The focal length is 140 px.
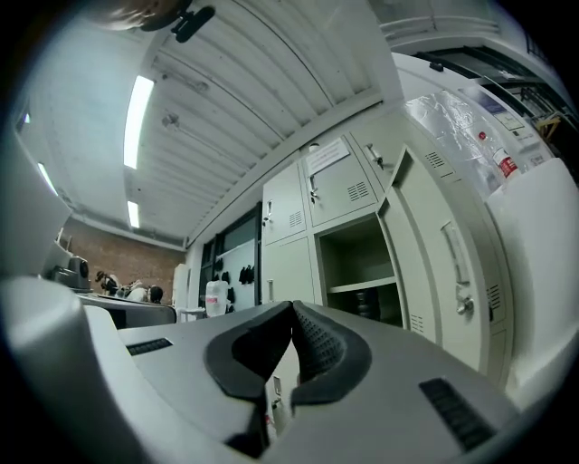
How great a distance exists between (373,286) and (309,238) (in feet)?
0.97

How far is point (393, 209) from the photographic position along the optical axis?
0.30 metres

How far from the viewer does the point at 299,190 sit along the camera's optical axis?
0.68 metres

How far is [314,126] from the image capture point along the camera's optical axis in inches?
54.76

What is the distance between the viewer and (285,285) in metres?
0.57

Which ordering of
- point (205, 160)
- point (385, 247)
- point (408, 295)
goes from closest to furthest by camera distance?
point (408, 295), point (385, 247), point (205, 160)

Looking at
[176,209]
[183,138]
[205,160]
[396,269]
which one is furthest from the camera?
[176,209]

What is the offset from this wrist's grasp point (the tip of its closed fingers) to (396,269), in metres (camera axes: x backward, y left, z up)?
(-0.223, -0.305, -0.053)

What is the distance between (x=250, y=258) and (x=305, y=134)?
6.497 feet

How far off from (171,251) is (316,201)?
17.424ft

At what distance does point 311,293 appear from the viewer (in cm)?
48.2

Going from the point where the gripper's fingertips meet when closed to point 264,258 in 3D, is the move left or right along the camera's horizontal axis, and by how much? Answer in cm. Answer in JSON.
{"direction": "left", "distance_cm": 13.6}

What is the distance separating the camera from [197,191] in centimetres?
232.2

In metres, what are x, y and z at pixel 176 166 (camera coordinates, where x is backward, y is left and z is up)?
(-1.712, 1.864, 1.073)

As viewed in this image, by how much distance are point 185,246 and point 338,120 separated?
5.28 metres

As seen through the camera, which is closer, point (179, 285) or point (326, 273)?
point (326, 273)

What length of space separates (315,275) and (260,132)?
6.105 ft

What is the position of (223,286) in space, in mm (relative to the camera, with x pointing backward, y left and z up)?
(-1709, 937, -747)

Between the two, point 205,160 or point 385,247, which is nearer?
point 385,247

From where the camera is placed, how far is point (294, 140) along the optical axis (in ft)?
5.15

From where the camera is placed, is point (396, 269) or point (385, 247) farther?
point (385, 247)

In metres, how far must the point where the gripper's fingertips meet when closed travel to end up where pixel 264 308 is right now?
0.02

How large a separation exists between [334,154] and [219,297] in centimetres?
196.1

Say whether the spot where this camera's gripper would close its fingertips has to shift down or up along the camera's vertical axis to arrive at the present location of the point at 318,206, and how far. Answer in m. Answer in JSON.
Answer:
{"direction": "up", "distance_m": 0.166}

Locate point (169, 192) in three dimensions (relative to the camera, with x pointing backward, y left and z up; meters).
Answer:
(-2.167, 2.460, 0.804)

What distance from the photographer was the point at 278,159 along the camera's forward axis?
5.615 feet

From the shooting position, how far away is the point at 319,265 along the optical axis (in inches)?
19.93
